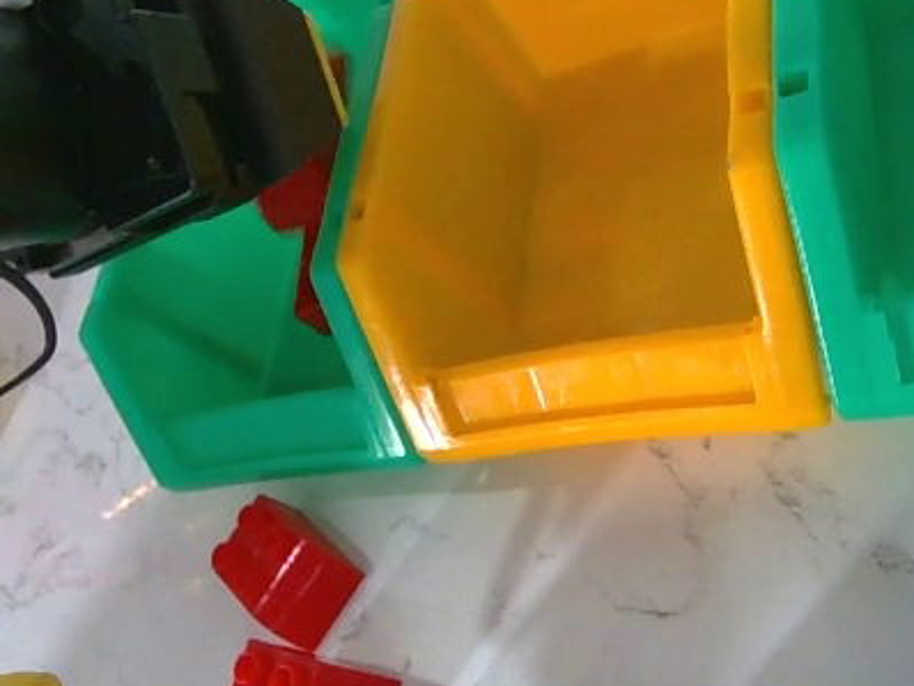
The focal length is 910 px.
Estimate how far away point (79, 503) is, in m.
0.410
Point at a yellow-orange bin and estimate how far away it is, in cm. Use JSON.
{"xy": [572, 269], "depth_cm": 30.6}
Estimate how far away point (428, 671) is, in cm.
27.8
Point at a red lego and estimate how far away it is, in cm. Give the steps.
Position in the image: (281, 567)
Endpoints: (237, 528), (335, 619)
Size in the image = √((335 - 237)² + (619 - 528)²) = 134 px
Real size ≈ 4.8 cm
Distance from the camera = focal length · real size / size in the image = 910 · 4.8 / 134 = 32.6 cm
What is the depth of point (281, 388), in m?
0.366
